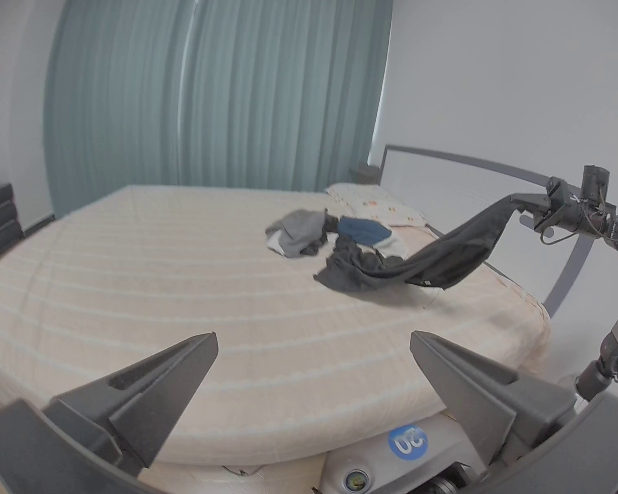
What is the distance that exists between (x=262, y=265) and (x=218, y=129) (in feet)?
4.640

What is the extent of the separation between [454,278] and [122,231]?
1101mm

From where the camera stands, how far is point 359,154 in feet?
6.073

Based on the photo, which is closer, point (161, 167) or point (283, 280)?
point (283, 280)

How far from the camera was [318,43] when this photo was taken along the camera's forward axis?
1263 millimetres

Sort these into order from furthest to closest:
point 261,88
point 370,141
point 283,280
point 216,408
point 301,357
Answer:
point 370,141 → point 261,88 → point 283,280 → point 301,357 → point 216,408

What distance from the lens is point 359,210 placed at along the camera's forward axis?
3.565 feet

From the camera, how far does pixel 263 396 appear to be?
0.298 metres

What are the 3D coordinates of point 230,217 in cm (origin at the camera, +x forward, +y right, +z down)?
(93.5, -36.4, -13.6)

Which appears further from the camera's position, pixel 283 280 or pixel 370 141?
pixel 370 141

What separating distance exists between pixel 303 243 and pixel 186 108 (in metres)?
1.574

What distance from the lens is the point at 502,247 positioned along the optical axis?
0.681 meters

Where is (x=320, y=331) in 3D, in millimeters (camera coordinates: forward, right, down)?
(437, 24, 182)

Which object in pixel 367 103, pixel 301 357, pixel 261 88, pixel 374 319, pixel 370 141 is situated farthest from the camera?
pixel 370 141

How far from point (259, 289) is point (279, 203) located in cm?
78.2

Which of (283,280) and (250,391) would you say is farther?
(283,280)

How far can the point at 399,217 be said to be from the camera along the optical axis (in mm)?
1080

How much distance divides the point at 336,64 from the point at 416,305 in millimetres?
1885

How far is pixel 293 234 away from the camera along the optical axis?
686 millimetres

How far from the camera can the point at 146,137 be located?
4.393ft

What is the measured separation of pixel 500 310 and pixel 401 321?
1.280 ft

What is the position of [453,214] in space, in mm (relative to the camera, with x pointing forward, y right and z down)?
(937, 739, -157)

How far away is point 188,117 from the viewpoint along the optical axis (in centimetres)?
135.8
